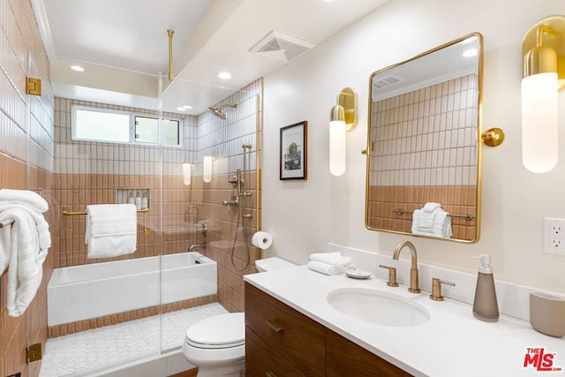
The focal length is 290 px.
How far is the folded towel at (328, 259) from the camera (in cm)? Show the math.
Opposite edges: (312, 253), (351, 263)
True size ≈ 22.1 cm
Size in pixels = √((351 − 312)² + (263 − 253)²) = 40 px
Distance = focal length × true size / size in pixels = 290 × 22.1 / 40 = 160.2 cm
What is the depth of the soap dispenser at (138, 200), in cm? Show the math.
Opposite edges: (137, 191), (138, 210)
True size ≈ 18.1 cm
Size in pixels = √((138 − 137)² + (210 − 191)²) = 19 px
Distance = focal length × true size / size in pixels = 290 × 18.1 / 19 = 276.3 cm
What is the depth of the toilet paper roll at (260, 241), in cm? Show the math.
Opposite edges: (251, 240), (272, 240)
True size ≈ 17.3 cm
Size in pixels = 272 − 251 = 21 px
Distance = focal length × true size / size in pixels = 290 × 17.3 / 21 = 238.9 cm
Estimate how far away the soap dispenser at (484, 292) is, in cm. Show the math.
Opposite edges: (485, 254), (485, 321)
True size ≈ 22.8 cm
Size in pixels = 321 − 254 = 67 px
Distance = focal length × true size / size in pixels = 290 × 22.8 / 67 = 98.7 cm
